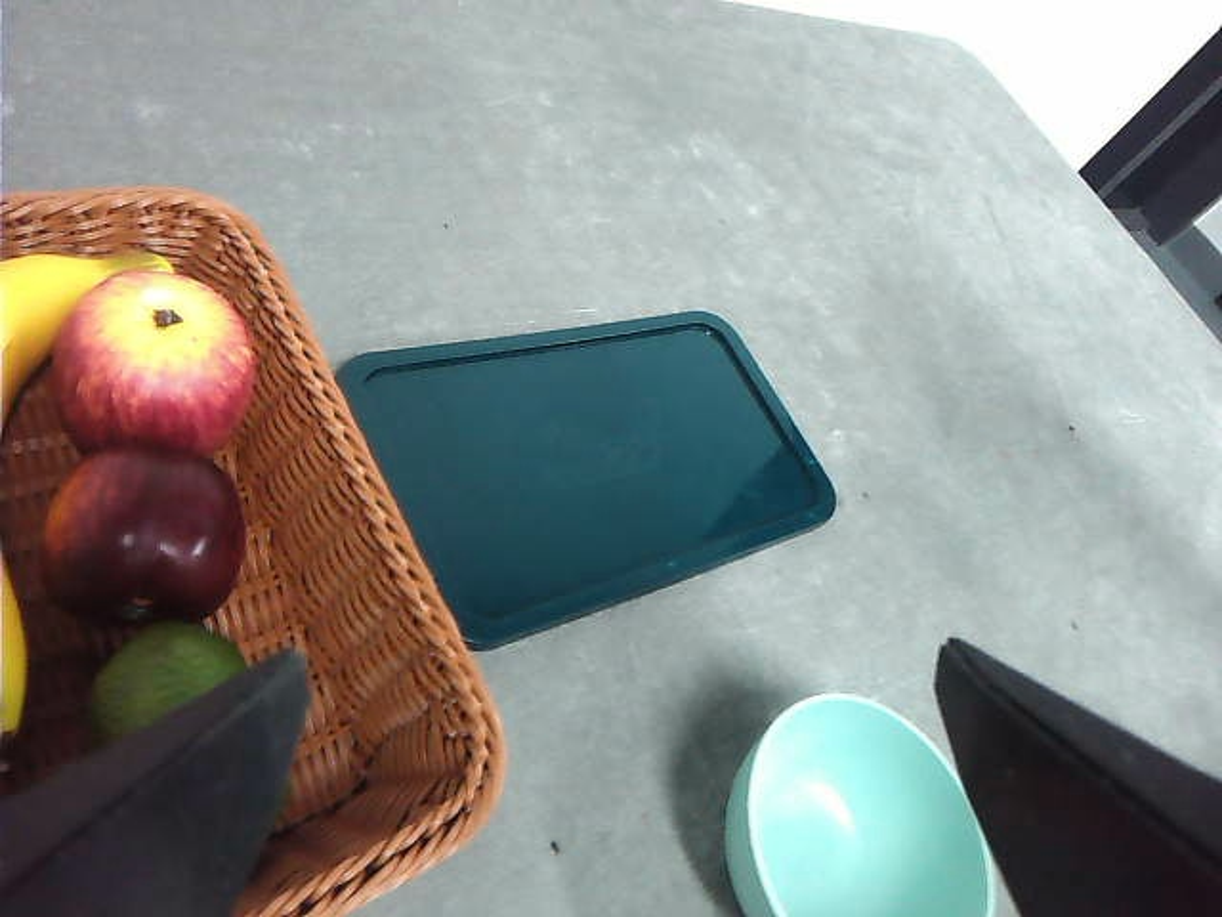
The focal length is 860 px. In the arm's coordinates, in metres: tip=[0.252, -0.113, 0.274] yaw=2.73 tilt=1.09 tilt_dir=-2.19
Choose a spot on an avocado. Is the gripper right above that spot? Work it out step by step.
Avocado: pixel (163, 673)
Where the gripper would land: below the image
Offset right in the image: about -0.085 m
Offset up in the image: about 0.069 m
Image right, in the arm's axes = (cos(yaw), sin(yaw)) = (cos(2.73), sin(2.73)) = (-0.916, 0.400)
Image up, in the arm's axes = (-sin(yaw), cos(yaw)) = (-0.400, -0.916)
Move = offset right * image right + offset up * image up = -0.085 * (-0.916, 0.400) + 0.069 * (-0.400, -0.916) = (0.050, -0.097) m
Goal = tip + move = (0.252, -0.113) + (0.050, -0.097) = (0.302, -0.210) m
Length of the move = sqrt(0.050^2 + (-0.097)^2) = 0.109 m
Lined up (within 0.02 m)? 0.109 >= 0.02, so no
